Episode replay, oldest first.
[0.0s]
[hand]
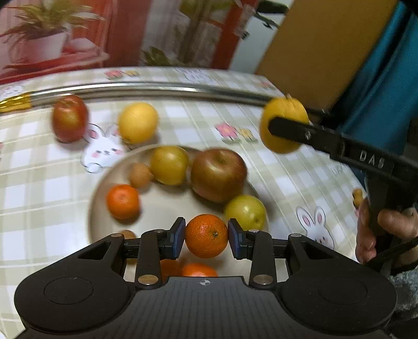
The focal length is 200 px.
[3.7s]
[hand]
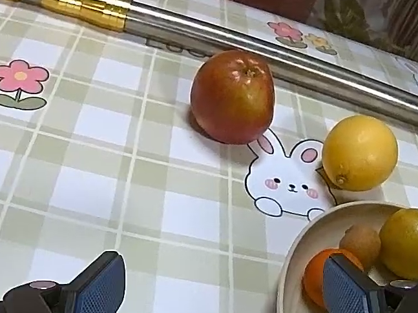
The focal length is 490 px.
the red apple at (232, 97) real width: 58 millimeters
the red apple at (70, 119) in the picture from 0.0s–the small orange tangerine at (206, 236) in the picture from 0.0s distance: 210 millimeters
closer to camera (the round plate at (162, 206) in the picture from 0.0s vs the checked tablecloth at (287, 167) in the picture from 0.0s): the round plate
